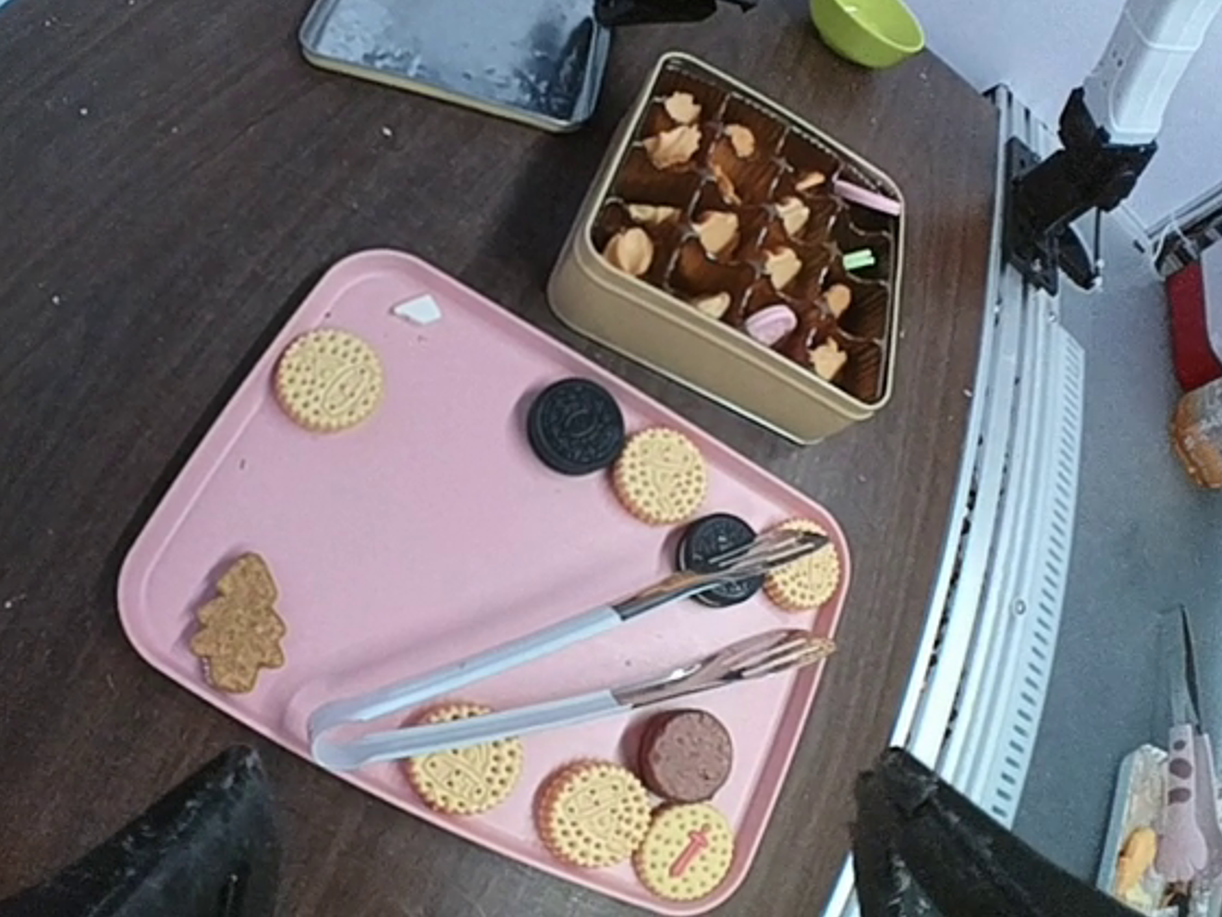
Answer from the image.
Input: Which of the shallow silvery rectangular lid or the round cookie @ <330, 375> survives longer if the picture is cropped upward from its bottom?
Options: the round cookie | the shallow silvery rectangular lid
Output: the shallow silvery rectangular lid
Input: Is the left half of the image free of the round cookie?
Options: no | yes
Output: no
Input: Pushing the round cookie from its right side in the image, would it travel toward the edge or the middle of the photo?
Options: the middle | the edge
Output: the edge
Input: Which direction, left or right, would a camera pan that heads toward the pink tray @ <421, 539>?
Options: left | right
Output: left
